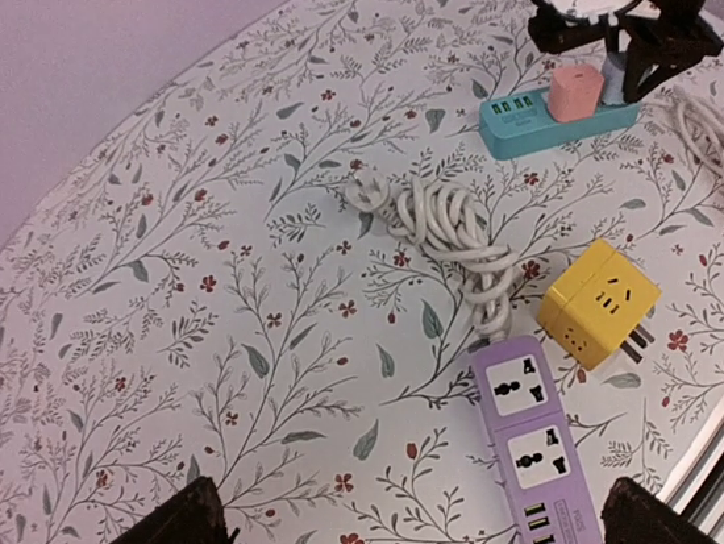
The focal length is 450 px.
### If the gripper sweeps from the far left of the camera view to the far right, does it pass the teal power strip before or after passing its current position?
after

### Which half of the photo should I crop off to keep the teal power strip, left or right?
left

